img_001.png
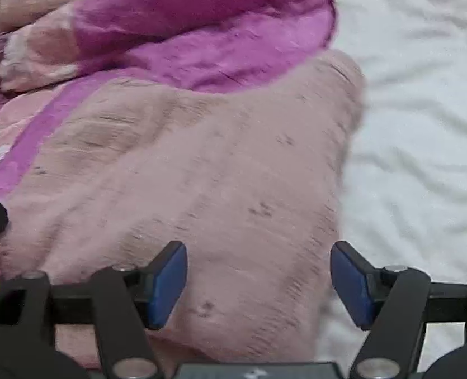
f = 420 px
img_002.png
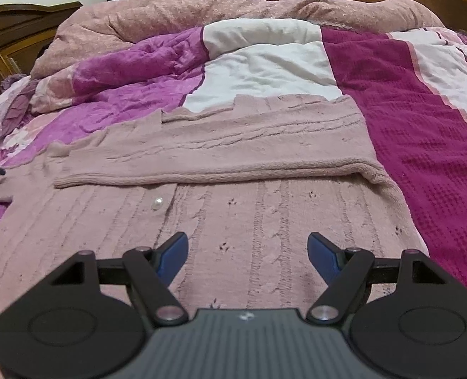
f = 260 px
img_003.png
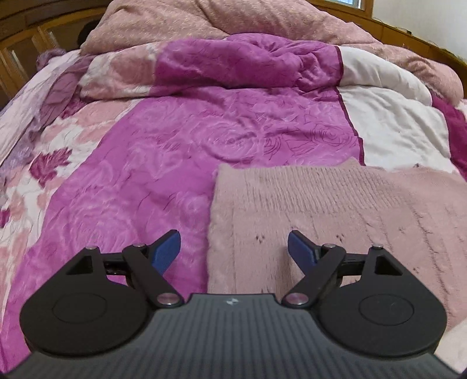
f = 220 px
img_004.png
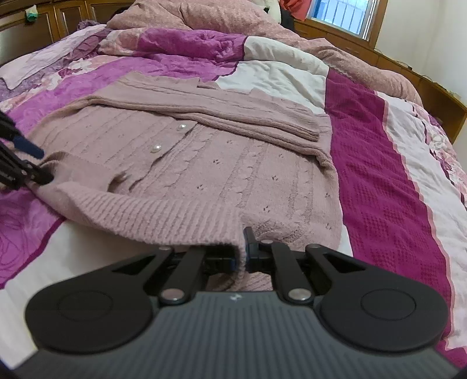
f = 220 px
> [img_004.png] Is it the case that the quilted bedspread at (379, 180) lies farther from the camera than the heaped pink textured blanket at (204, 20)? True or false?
false
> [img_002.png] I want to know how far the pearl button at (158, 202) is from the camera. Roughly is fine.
It's roughly 25 centimeters from the lens.
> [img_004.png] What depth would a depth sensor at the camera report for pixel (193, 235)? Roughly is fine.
Around 10 centimeters.
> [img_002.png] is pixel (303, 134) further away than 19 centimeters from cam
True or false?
true
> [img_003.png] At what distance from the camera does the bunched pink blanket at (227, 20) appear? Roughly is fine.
It's about 45 centimeters away.
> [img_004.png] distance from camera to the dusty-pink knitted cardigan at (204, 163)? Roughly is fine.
Looks like 25 centimeters.
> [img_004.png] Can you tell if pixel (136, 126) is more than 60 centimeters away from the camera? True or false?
false
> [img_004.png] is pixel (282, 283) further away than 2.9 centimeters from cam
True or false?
true
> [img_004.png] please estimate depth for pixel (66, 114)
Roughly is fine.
27 centimeters.
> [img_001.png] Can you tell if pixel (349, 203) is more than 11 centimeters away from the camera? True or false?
true
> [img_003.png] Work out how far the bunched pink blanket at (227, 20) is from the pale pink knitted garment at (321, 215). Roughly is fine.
Straight line: 53 centimeters.
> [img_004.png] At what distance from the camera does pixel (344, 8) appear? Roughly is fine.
183 centimeters, roughly.
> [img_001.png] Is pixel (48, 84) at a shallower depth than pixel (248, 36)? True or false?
false
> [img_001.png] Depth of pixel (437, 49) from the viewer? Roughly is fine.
Depth: 31 centimeters.
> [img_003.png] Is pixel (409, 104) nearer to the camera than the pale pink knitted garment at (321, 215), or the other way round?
The pale pink knitted garment at (321, 215) is closer.
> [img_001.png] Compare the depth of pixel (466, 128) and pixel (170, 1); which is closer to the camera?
Pixel (466, 128), I think.
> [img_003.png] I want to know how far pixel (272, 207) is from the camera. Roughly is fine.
20 centimeters.
